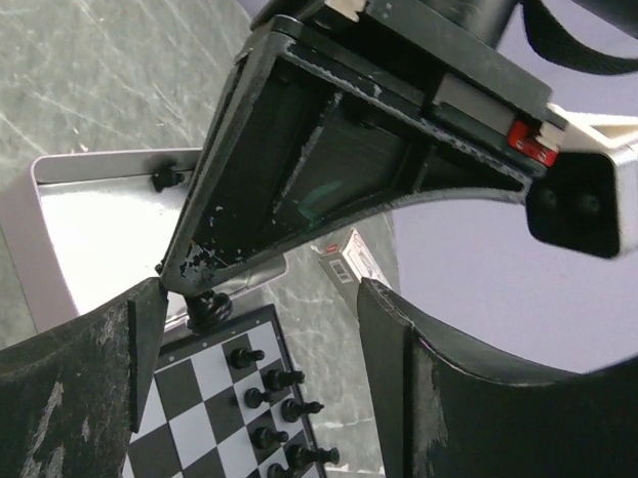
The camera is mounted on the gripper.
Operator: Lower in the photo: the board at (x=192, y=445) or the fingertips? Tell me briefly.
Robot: In the photo, the board at (x=192, y=445) appears lower than the fingertips.
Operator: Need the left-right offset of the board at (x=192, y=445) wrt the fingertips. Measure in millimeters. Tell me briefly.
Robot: 51 mm to the left, approximately.
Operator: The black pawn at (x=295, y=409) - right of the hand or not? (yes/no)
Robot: yes
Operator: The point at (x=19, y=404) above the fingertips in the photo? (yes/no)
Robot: No.
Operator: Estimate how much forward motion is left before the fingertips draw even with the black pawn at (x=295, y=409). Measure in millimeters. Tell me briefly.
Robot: 43 mm more.
